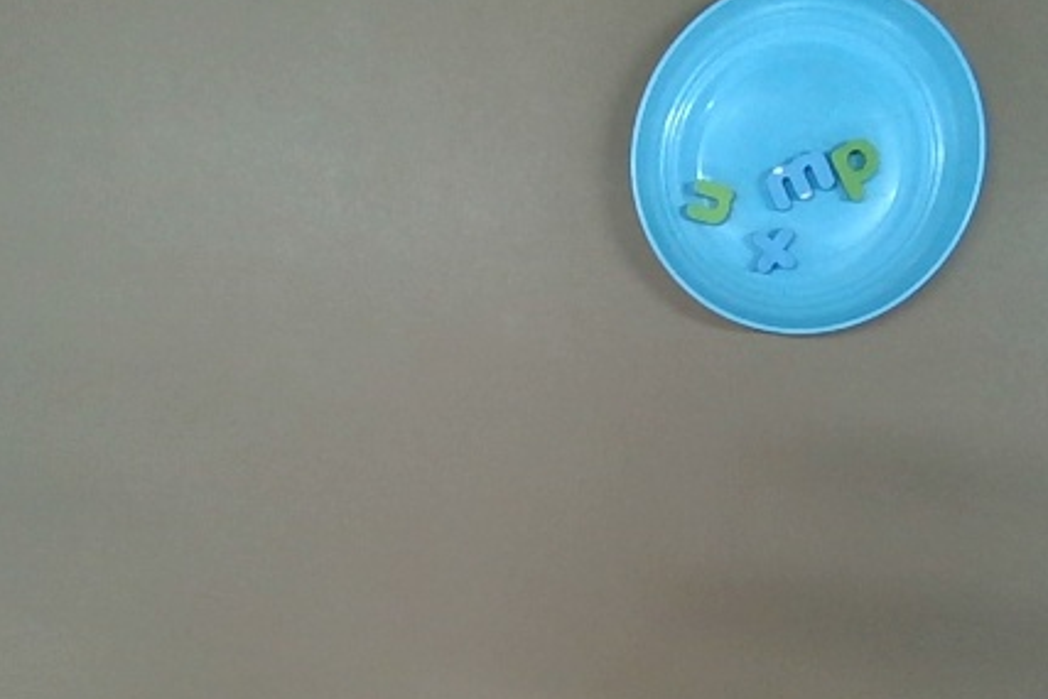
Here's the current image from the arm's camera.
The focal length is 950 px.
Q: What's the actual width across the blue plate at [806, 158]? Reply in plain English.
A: The blue plate at [806, 158] is roughly 198mm across.
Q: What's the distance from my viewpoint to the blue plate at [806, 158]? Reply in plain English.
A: The z-distance from the camera to the blue plate at [806, 158] is 555mm.
